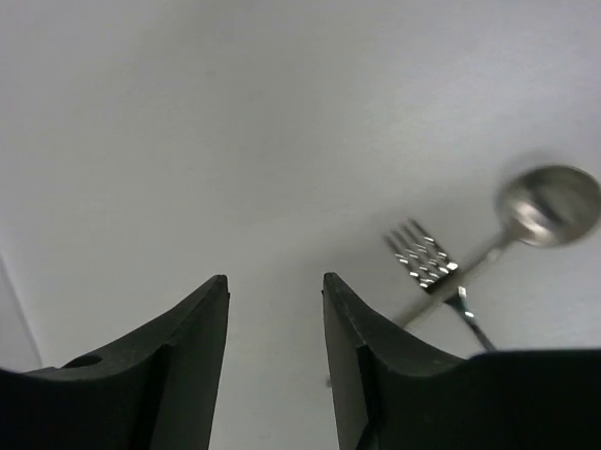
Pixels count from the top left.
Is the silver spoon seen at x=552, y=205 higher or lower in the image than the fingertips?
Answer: Higher
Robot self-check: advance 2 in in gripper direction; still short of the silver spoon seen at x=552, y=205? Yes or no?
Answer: Yes
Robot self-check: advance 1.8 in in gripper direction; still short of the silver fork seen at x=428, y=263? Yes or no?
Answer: Yes
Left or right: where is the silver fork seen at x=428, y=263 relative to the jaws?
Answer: Right
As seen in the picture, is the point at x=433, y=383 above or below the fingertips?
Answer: Below
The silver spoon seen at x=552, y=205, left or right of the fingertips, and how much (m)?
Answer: Right: 0.158 m
